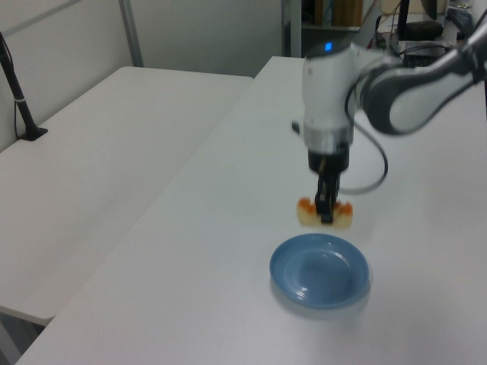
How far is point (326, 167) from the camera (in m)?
0.825
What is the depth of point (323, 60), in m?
0.714
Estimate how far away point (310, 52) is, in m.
0.739
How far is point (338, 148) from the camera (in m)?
0.796
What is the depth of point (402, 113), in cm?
67.1
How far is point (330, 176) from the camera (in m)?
0.833
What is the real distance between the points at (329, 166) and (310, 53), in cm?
20.1
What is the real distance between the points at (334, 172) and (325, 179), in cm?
2.0
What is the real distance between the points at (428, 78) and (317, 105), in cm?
17.2
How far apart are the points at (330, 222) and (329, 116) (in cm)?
23.9
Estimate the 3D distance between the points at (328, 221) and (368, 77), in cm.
30.0
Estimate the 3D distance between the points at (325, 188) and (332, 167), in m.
0.044
